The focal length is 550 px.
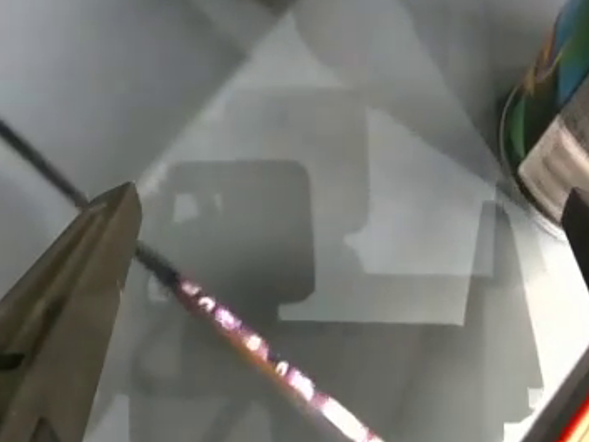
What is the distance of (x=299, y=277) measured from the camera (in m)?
0.167

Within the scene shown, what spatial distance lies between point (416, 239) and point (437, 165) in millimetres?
24

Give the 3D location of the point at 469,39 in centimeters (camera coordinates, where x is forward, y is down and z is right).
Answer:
(17.9, -5.9, 5.7)

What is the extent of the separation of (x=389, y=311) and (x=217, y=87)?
9.3 cm

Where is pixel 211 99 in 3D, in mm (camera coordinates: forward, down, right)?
(187, -41, -28)

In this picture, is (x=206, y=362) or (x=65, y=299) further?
(x=206, y=362)

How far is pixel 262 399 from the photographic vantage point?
0.521ft

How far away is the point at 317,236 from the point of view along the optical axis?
0.169 meters

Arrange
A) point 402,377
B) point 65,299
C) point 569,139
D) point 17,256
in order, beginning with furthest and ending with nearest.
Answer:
point 17,256 → point 402,377 → point 569,139 → point 65,299

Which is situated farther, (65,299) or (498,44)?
(498,44)

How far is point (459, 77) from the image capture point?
176mm

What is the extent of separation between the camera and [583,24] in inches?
4.43

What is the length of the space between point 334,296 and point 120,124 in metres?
0.093

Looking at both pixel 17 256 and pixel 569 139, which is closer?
pixel 569 139

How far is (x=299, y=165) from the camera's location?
17.6cm

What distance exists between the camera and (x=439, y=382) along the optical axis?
5.99 inches

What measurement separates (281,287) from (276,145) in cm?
4.6

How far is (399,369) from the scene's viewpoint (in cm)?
15.5

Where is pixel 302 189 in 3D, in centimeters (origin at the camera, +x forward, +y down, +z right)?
(17.4, -1.0, 0.3)

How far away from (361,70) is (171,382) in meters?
0.115

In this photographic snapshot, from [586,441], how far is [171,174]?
0.476 feet

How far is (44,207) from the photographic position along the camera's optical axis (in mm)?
185

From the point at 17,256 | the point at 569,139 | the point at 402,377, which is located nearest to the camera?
the point at 569,139
